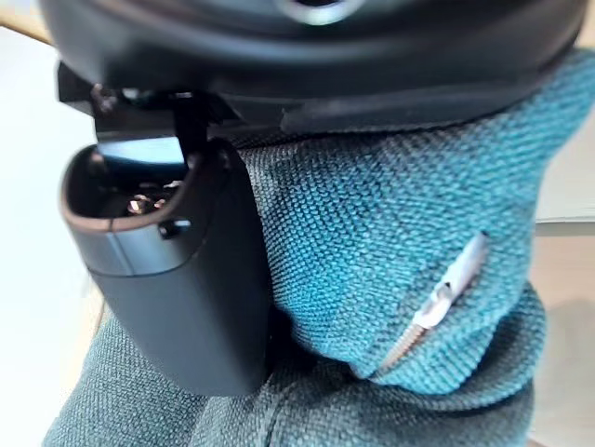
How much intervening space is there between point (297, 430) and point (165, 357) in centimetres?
3.5

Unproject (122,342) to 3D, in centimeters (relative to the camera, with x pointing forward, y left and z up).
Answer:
(9.2, 5.9, -3.7)

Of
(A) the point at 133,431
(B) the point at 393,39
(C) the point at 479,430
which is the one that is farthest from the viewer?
(A) the point at 133,431

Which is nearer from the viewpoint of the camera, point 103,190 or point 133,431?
point 103,190

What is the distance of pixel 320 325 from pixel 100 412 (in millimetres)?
78

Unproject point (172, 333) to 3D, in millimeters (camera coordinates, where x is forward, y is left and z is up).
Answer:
(61, 28, -23)

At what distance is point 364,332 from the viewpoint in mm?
66

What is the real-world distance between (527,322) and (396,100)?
61mm

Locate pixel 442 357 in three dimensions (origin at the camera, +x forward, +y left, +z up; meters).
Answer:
(0.063, -0.032, -0.029)

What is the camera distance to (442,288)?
0.060 meters

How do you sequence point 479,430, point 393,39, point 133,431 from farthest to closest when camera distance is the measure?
point 133,431 > point 479,430 > point 393,39

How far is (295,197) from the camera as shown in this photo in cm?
6.7

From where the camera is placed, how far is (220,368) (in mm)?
66

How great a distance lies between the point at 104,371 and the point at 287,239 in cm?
7.9

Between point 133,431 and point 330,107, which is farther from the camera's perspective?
point 133,431

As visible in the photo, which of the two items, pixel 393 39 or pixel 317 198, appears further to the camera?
pixel 317 198

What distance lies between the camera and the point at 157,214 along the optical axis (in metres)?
0.049

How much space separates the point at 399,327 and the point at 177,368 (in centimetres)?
5.3

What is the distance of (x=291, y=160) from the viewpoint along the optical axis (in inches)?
2.68

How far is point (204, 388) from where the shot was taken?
0.071 meters

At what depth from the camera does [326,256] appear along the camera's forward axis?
0.065m

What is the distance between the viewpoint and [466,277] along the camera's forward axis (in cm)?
5.9
